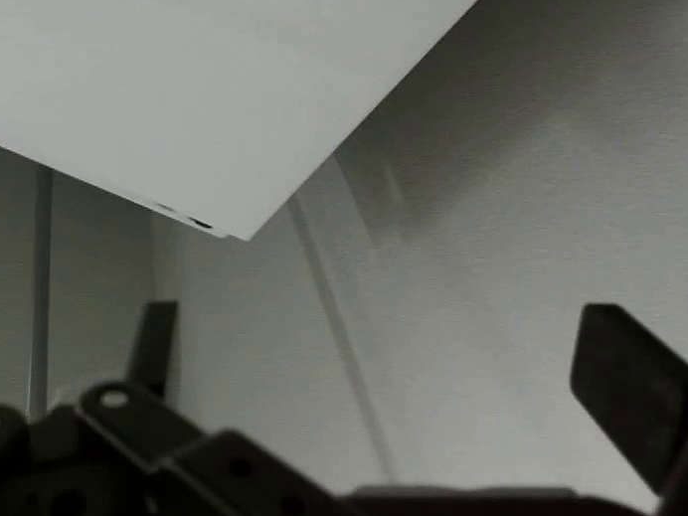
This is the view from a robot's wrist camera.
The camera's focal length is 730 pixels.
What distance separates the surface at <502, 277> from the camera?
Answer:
27.4 in
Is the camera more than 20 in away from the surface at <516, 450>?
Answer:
yes
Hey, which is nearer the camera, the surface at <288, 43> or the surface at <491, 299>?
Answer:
the surface at <288, 43>
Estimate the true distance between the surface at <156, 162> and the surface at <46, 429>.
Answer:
18.8 in
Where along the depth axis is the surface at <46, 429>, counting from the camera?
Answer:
4.3 in
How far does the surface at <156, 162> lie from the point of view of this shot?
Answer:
22.3 in
